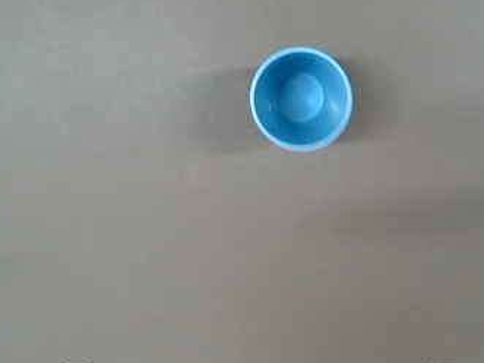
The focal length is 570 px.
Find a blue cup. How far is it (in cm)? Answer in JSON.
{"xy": [300, 90], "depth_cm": 52.6}
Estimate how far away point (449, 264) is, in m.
0.564
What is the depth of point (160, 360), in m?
0.575
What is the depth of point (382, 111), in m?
0.538
